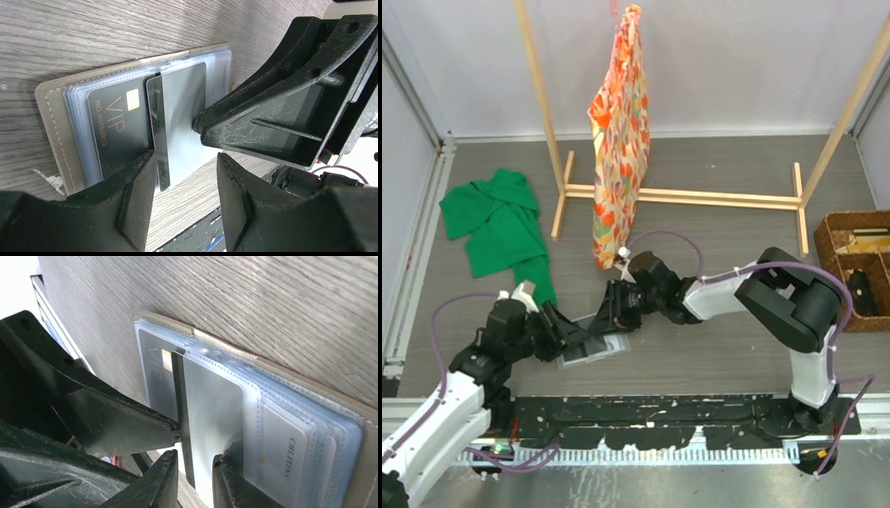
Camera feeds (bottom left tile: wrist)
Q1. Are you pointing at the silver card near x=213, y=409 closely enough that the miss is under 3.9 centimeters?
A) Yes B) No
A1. A

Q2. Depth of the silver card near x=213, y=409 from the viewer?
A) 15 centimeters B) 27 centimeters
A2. A

